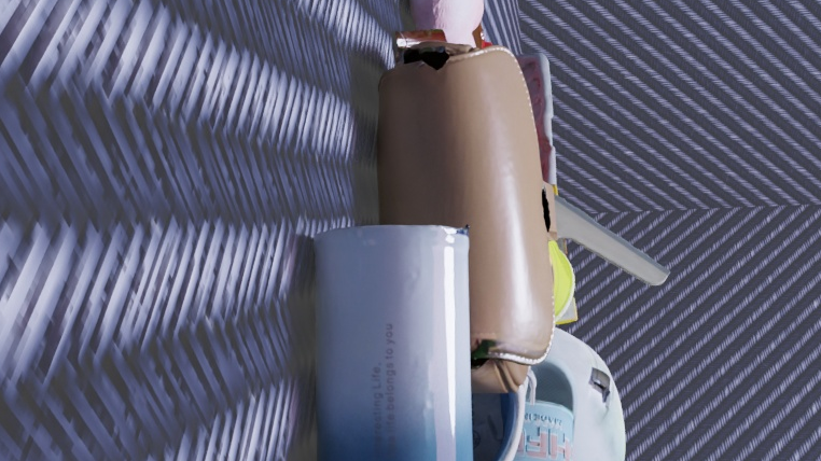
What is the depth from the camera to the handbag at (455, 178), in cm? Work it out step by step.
Opposite edges: (438, 55), (484, 392)
True size across the line of sight ≈ 19.3 cm
Size in pixels = √((484 − 438)² + (392 − 55)²) = 340 px
Focal length ≈ 990 px
Depth = focal length × true size ÷ size in pixels = 990 × 19.3 ÷ 340 = 56.2 cm
